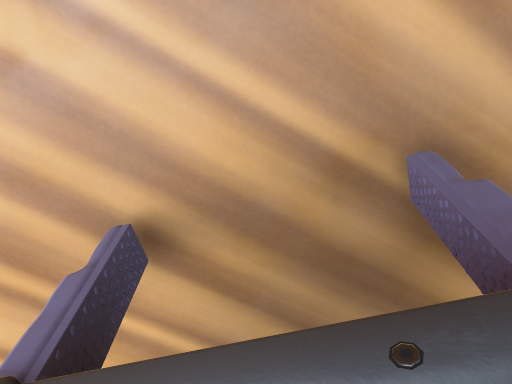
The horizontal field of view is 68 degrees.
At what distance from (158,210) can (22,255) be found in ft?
0.230

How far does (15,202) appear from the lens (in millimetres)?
163

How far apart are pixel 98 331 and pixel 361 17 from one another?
135 mm

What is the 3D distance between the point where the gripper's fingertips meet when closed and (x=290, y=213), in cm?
1.8

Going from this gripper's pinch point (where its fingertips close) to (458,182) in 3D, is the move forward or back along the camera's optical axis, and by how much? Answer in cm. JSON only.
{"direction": "back", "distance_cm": 3.9}

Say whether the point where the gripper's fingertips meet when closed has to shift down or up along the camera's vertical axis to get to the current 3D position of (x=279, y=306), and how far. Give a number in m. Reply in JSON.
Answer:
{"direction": "down", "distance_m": 0.051}

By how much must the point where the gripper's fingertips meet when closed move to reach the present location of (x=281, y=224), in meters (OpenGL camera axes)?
(0.007, -0.007, -0.018)

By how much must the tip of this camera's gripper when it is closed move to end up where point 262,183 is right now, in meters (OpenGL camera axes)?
(-0.002, 0.012, -0.008)

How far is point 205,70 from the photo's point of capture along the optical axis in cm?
13.9

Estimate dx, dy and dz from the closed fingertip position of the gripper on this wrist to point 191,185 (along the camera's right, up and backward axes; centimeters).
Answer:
(-3.2, 1.1, -0.8)

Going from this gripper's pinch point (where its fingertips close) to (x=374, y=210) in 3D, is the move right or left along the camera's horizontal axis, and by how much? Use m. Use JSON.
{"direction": "right", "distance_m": 0.048}

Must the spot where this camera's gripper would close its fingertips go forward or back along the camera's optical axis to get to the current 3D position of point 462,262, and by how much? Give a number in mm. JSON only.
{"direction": "back", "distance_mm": 43}

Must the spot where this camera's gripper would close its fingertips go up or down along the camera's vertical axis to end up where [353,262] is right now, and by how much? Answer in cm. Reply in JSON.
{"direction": "down", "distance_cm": 2.6}

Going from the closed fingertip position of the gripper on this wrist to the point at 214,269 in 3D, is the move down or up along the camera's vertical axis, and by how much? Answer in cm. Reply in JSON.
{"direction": "down", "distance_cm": 2.9}

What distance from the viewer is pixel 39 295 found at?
0.615 feet

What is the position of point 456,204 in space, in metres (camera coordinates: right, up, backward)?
(0.056, -0.003, -0.105)

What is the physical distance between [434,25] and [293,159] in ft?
0.227

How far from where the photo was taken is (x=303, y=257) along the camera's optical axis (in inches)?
7.04

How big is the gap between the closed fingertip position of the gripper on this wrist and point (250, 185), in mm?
15

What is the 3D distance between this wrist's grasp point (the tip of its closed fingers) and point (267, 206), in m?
0.013
